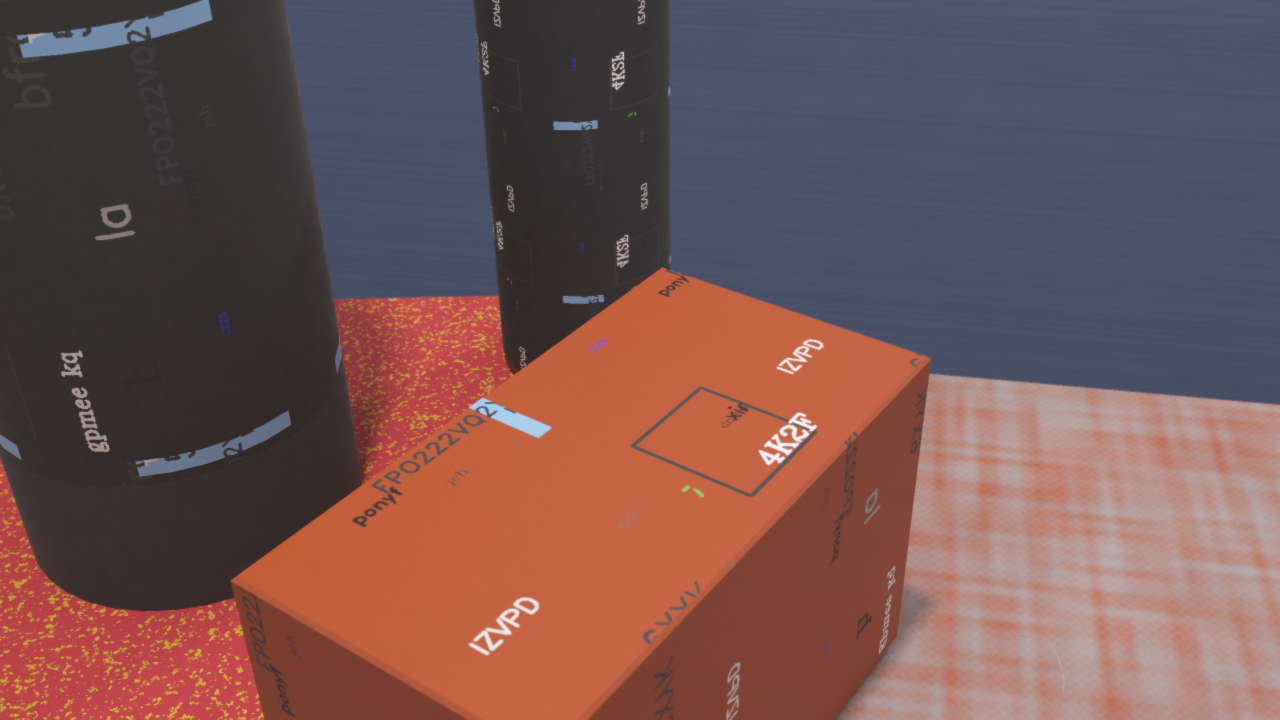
Let me know the depth of the point at (229, 273). A rough figure will do.
=> 301 mm
depth from camera for the point at (783, 634)
A rough figure will do.
=> 262 mm
How far is the point at (240, 410) from me, looking through this camera? A rough figure will do.
=> 319 mm
Who's closer to the camera, the point at (458, 626) or the point at (1018, 622)?
=> The point at (458, 626)
From the camera, how far is the point at (837, 517)? A rough figure will do.
=> 266 mm
What depth would a depth sensor at the camera report for the point at (628, 335)? A rough figure will do.
=> 291 mm
